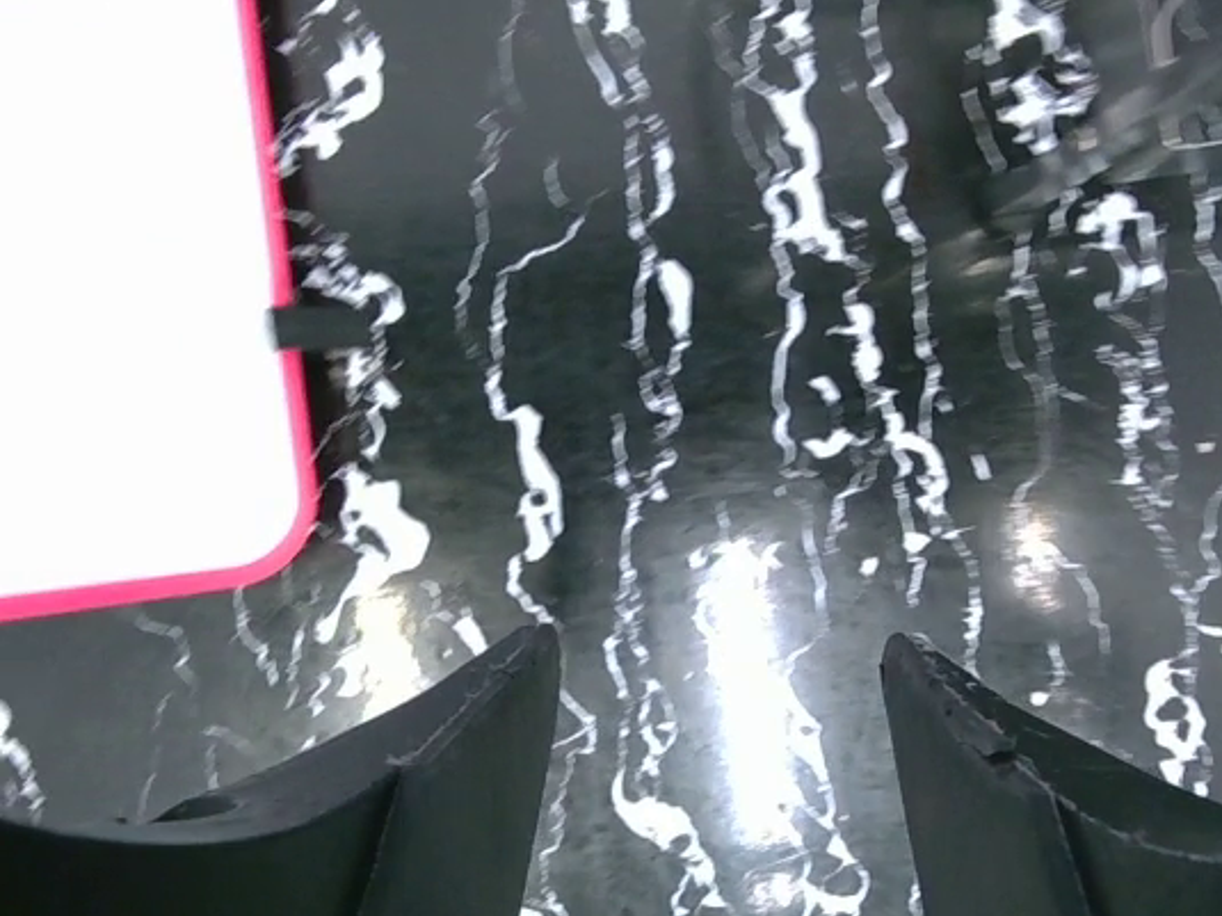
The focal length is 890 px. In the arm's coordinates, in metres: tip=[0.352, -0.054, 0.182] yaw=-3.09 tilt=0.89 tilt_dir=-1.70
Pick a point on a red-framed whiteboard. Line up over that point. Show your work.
Red-framed whiteboard: at (154, 421)
Spot straight below the gripper: (622, 596)
Offset right in the picture ≈ -0.132 m
Offset up in the picture ≈ 0.050 m
Picture right, in the arm's axes = (cos(yaw), sin(yaw)) = (cos(-3.09), sin(-3.09)) = (-0.999, -0.052)
Picture up, in the arm's axes = (-sin(yaw), cos(yaw)) = (0.052, -0.999)
Move = offset right * picture right + offset up * picture up = -0.132 * (-0.999, -0.052) + 0.050 * (0.052, -0.999) = (0.134, -0.043) m
New position = tip + move = (0.352, -0.054) + (0.134, -0.043) = (0.486, -0.097) m
Distance to move = sqrt(0.134^2 + (-0.043)^2) = 0.141 m
Lined up to begin with (within 0.02 m)? 0.141 >= 0.02, so no
